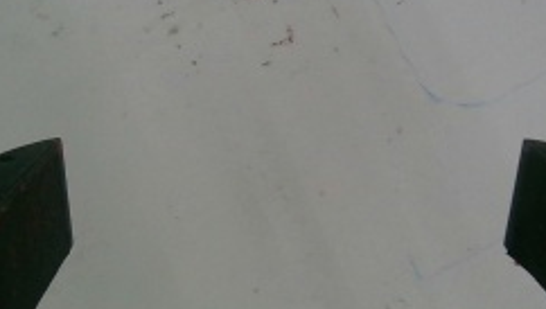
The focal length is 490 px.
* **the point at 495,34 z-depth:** 0.298 metres
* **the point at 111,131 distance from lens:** 0.275 metres
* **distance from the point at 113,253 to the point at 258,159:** 0.097 metres
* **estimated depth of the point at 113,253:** 0.270 metres
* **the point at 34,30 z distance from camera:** 0.275 metres
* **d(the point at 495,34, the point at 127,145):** 0.227 metres
